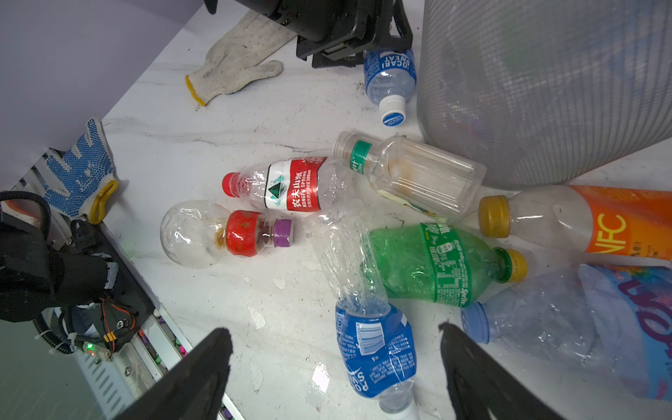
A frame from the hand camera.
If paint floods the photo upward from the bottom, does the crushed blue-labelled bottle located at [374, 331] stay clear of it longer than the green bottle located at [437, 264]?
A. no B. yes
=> A. no
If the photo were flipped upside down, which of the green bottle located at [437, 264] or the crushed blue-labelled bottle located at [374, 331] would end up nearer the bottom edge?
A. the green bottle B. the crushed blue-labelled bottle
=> A. the green bottle
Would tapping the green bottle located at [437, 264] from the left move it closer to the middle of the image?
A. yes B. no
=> B. no
